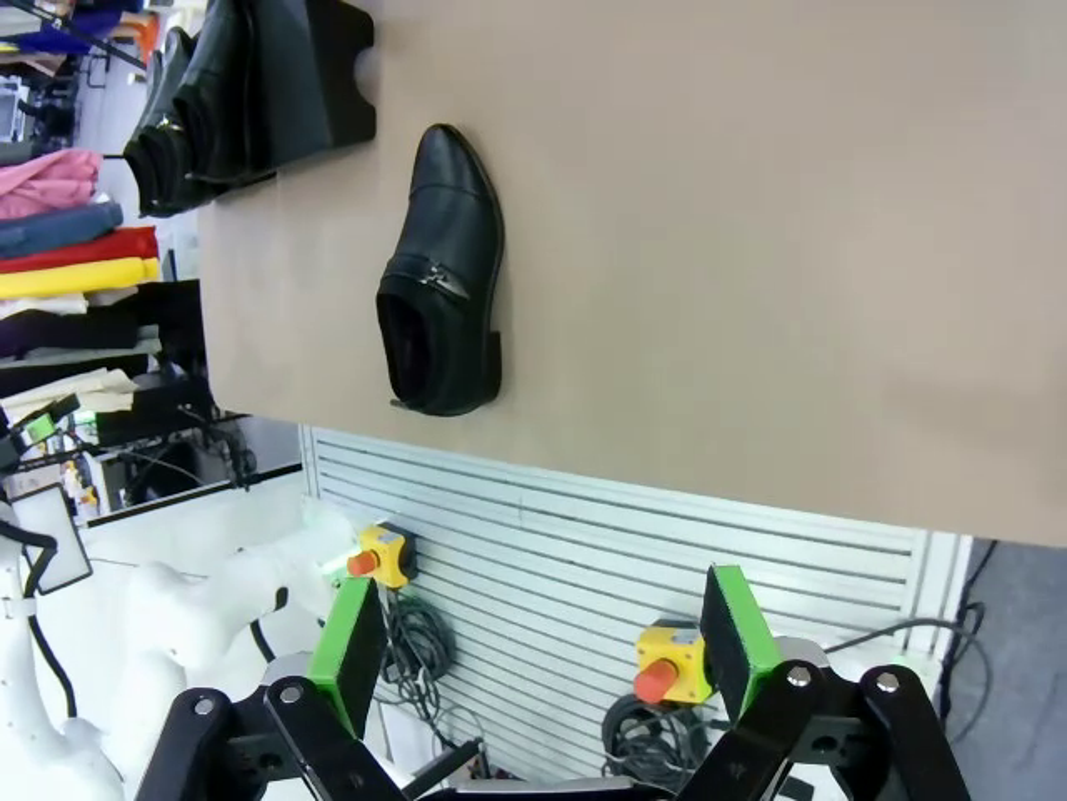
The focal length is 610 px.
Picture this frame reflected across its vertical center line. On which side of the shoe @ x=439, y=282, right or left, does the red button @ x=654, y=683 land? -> left
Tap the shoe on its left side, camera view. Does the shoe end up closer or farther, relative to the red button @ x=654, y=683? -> closer
